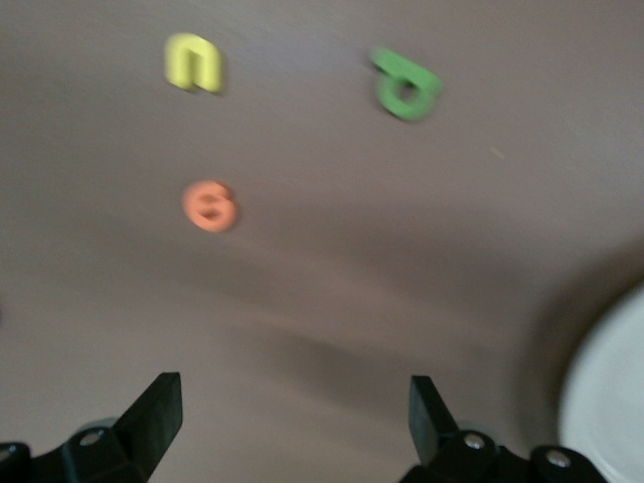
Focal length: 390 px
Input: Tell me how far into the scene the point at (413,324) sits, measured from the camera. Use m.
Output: Roughly 0.227 m.
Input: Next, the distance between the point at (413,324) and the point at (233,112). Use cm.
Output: They're about 15.4 cm apart.
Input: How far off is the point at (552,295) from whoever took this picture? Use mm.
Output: Somewhere near 213 mm.
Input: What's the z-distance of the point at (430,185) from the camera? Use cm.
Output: Roughly 20.4 cm from the viewpoint.
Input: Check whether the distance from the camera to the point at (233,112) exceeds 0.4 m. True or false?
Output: False.
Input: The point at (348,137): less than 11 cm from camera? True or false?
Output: False.
